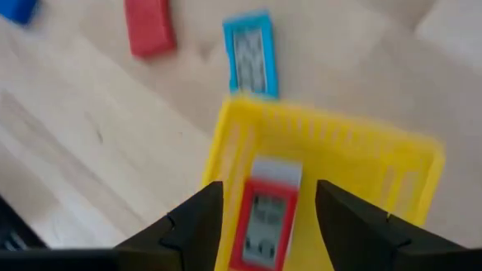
Are you pointing at the red digital clock at (269, 199) closely enough that the miss is under 2 centimetres? Return a boolean.
False
Which direction and how far sideways to align the fingertips with the yellow tray at (333, 147)? Roughly is fine. Say it as you would aloud.
Five centimetres to the right
Robot self-check: advance 4 centimetres in gripper direction; still short of the yellow tray at (333, 147)? Return a boolean.
True
At what distance from the camera does the red digital clock at (269, 199) appear? Roughly is fine. Say it as you would aloud.
Seventeen centimetres
